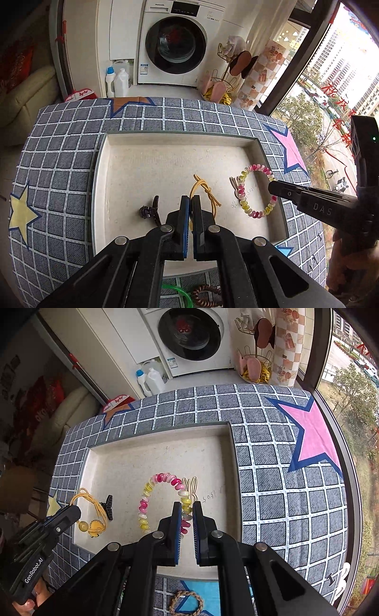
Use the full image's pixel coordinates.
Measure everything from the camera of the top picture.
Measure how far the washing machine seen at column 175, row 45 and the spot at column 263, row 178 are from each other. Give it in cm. 108.4 cm
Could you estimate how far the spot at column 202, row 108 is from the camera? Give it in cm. 33.3 cm
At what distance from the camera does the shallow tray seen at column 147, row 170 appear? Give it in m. 0.223 m
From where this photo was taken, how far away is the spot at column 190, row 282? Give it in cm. 15.4 cm
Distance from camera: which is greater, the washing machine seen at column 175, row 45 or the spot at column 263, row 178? the washing machine seen at column 175, row 45
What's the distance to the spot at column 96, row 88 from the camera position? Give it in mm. 816 mm
